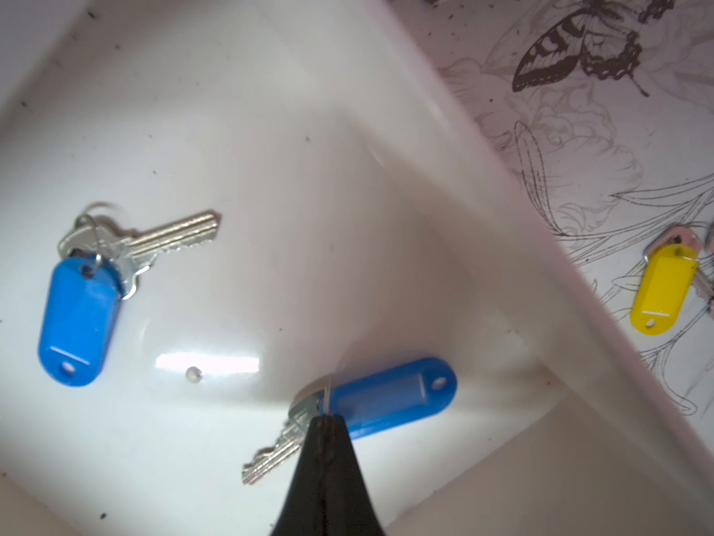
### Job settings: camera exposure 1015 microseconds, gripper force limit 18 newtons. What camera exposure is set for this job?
The camera exposure is set to 1015 microseconds.

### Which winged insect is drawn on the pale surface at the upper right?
A butterfly

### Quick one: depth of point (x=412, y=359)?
10.9 centimeters

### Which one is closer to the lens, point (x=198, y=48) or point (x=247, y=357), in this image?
Point (x=198, y=48)

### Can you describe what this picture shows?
Two keys with blue tags lie inside a white container, with a dark gripper tip reaching in from below and a yellow tag outside on a surface printed with a butterfly and plants.

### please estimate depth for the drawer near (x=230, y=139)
8.7 centimeters

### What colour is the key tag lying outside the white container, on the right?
The key tag on the right is yellow.

